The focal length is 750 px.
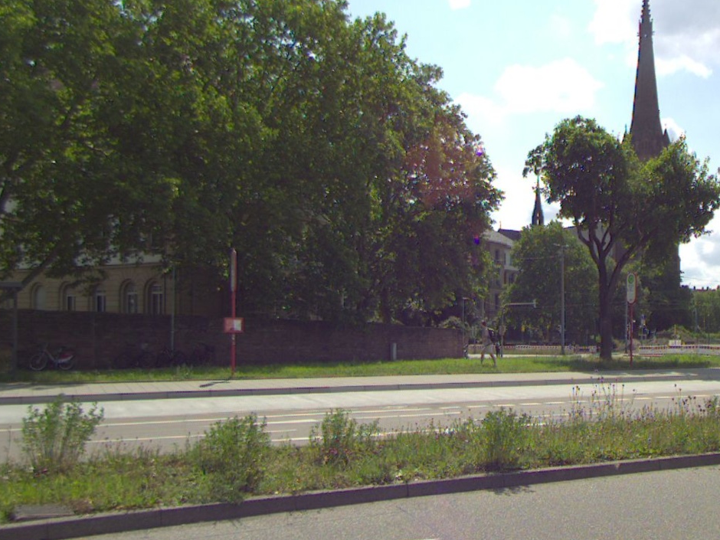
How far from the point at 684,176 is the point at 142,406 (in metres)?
25.0

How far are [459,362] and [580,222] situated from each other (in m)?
13.0

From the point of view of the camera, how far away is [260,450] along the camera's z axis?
786 cm

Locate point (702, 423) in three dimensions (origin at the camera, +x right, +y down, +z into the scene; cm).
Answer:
(427, 183, 882)

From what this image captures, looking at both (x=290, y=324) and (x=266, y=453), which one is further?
(x=290, y=324)

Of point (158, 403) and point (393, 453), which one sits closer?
point (393, 453)

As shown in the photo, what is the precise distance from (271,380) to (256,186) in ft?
45.8

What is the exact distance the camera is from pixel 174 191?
28.4 m

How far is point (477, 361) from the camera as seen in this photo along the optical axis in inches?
1022

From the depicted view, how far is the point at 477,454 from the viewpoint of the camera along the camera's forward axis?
7.29 metres

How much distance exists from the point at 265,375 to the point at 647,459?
15.2 meters

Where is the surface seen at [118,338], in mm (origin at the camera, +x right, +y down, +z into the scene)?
(-10036, 2834, 33651)

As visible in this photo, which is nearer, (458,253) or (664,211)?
(664,211)

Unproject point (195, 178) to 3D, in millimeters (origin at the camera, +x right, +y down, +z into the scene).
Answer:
(-6464, -3492, 32108)

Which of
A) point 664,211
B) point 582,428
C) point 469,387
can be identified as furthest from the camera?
point 664,211

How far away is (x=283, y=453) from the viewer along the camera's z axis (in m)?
7.35

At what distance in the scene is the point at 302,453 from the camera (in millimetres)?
7538

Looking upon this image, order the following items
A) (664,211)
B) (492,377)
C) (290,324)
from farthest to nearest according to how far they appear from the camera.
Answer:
1. (290,324)
2. (664,211)
3. (492,377)

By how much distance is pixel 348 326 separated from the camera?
45418mm

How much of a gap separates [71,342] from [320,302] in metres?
13.7

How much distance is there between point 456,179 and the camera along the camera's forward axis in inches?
1824

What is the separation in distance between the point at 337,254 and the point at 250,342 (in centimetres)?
605

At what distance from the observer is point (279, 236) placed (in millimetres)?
40991
